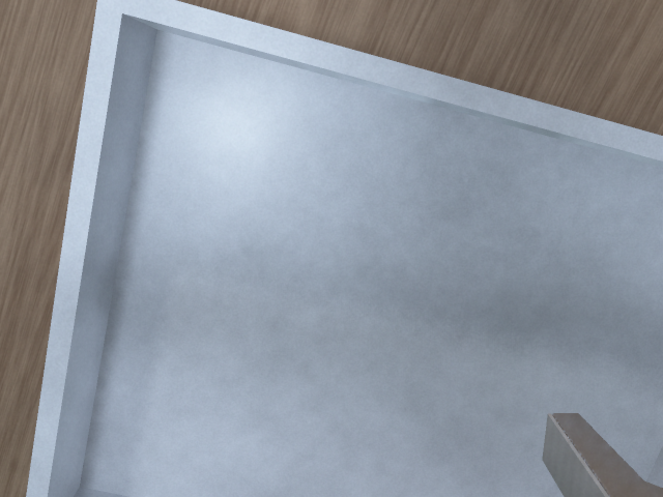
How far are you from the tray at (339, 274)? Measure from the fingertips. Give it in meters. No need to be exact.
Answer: About 0.13 meters straight-line.
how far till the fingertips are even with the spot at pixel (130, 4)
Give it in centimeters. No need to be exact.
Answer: 9 centimeters forward.
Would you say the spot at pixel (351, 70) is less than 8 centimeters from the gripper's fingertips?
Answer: no
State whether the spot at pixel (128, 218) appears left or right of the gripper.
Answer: I'm going with left.
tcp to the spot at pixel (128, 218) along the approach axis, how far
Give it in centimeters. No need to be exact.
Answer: 13 centimeters more.
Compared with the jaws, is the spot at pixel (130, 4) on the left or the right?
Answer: Confirmed: left.
